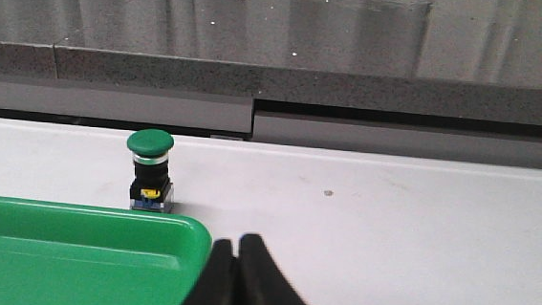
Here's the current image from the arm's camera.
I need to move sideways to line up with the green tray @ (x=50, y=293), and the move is 0.133 meters left.
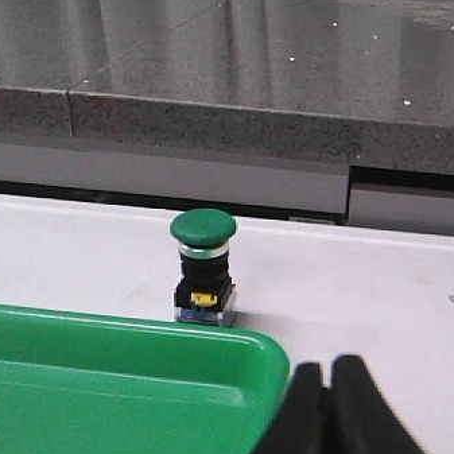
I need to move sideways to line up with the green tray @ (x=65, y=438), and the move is 0.133 meters left.
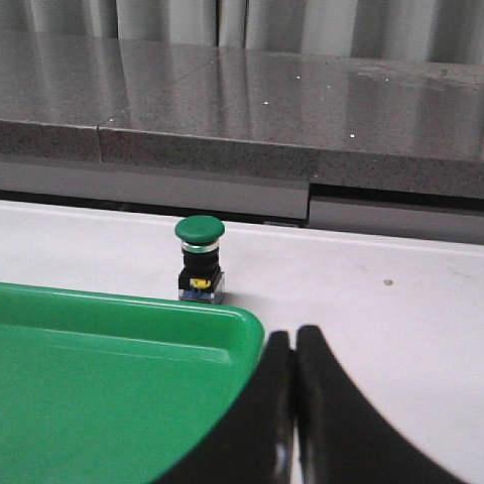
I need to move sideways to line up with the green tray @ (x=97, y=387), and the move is 0.133 meters left.
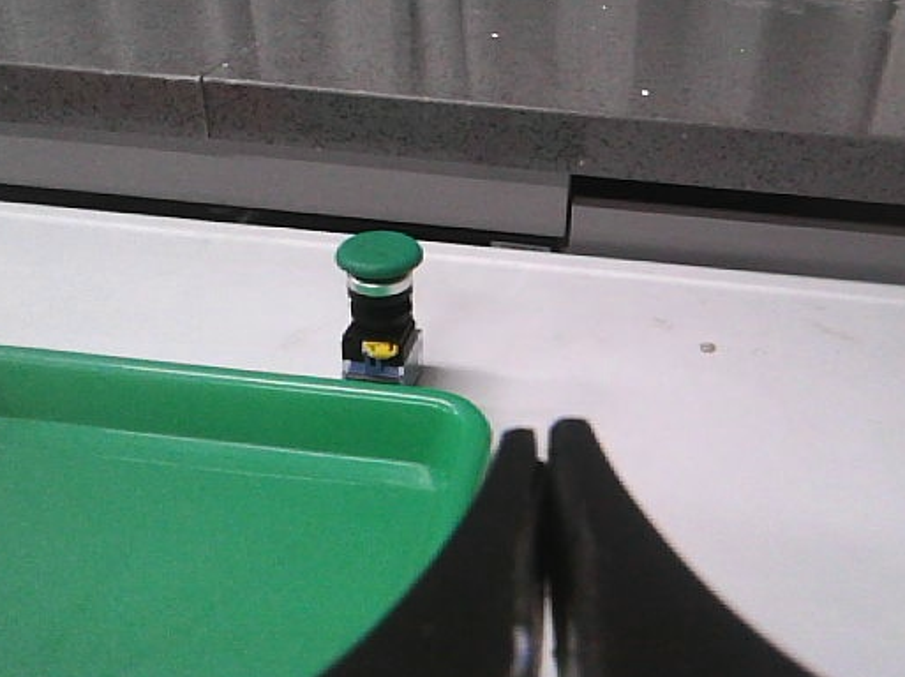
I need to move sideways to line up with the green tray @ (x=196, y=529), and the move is 0.135 meters left.
